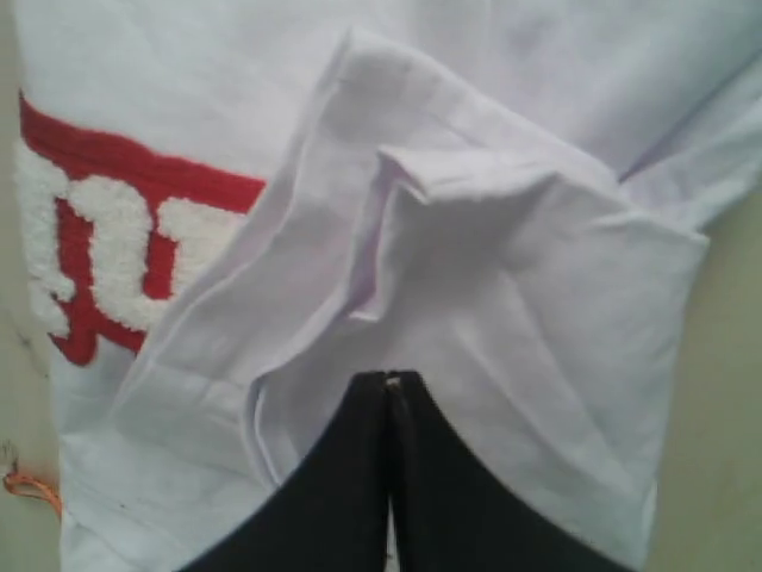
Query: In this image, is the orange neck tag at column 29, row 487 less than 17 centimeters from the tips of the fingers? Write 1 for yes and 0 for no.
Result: 0
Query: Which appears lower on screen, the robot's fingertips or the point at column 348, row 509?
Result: the point at column 348, row 509
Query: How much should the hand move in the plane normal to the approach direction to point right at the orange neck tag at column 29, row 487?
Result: 17.7 centimeters left, 14.0 centimeters down
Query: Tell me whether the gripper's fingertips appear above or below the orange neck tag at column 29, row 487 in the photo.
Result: above
